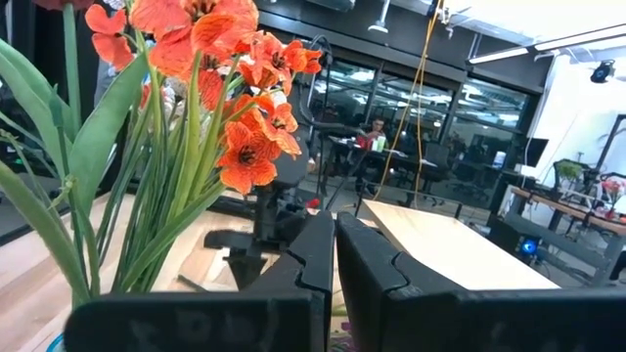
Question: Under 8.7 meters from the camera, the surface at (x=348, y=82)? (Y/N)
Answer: Y.

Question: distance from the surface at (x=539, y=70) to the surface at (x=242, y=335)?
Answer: 5.25 meters.

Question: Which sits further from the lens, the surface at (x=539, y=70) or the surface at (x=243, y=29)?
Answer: The surface at (x=539, y=70).

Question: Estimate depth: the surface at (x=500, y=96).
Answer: 4.18 meters.

